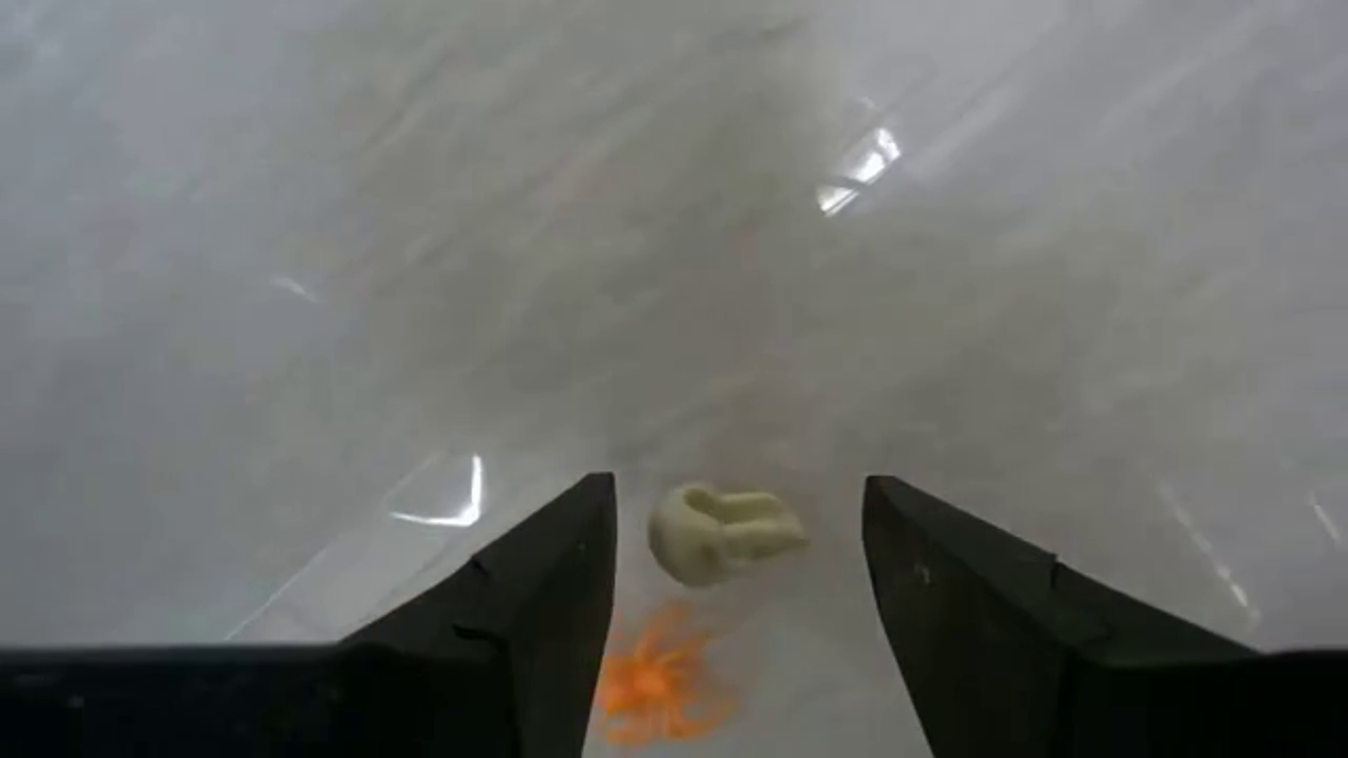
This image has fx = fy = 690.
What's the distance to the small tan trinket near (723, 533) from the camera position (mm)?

Depth: 114 millimeters.

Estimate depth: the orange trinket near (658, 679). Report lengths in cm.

It's 13.0 centimeters away.

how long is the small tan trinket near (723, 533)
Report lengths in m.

close to 0.024 meters

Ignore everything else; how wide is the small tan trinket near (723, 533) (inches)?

Maybe 0.7 inches.

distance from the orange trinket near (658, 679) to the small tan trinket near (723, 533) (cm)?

It comes to 3.7 centimeters.

